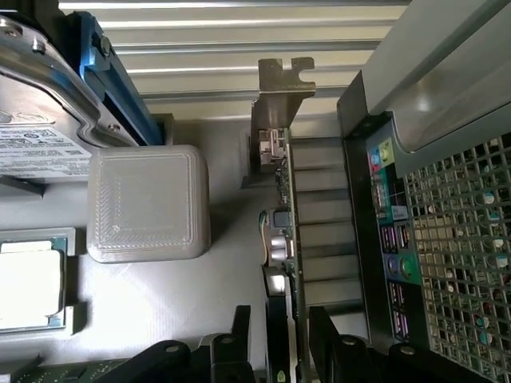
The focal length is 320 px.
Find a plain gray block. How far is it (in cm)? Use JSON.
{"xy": [143, 203], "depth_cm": 7.4}
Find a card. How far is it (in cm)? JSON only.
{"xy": [280, 239], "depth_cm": 14.4}
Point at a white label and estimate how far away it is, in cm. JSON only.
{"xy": [39, 143], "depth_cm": 13.2}
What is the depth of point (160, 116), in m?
0.184
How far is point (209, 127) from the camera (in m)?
0.229
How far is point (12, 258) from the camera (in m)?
0.186
